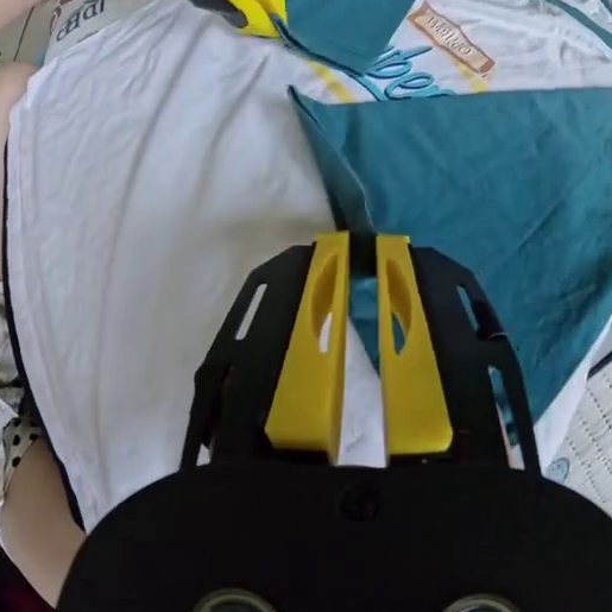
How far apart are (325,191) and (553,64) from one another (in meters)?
0.17

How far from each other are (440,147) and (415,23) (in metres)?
0.10

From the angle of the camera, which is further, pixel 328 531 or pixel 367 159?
pixel 367 159

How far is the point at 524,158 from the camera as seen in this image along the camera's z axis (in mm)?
132

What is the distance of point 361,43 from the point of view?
0.516 feet

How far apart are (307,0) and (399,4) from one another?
0.07 metres

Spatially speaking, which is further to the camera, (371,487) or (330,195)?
(330,195)

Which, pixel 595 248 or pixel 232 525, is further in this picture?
pixel 595 248

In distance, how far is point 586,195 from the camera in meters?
0.12

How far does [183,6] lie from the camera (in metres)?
0.21

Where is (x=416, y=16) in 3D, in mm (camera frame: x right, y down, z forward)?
(64, -182, 152)

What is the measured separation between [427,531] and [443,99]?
181mm

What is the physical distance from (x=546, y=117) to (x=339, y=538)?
201 millimetres

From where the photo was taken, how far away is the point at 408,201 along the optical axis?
5.58 inches

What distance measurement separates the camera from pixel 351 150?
0.488ft

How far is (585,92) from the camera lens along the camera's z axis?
0.13 metres

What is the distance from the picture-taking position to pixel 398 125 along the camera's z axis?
14.6cm

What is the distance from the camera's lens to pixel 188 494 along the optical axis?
54mm

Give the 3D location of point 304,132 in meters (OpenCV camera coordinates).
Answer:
(-0.003, -0.087, 0.156)

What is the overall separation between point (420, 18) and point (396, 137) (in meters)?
0.10

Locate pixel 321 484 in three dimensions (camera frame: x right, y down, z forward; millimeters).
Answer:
(2, 30, 53)
